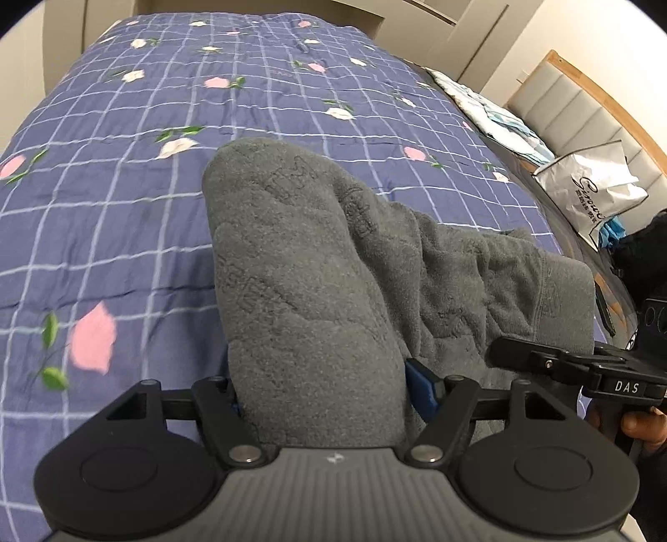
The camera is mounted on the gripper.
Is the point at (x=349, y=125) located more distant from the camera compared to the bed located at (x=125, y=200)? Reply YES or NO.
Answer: YES
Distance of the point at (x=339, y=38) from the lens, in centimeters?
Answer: 79.3
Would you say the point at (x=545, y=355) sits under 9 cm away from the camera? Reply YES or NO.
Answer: NO
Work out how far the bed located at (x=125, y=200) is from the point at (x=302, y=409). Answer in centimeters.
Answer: 26.6
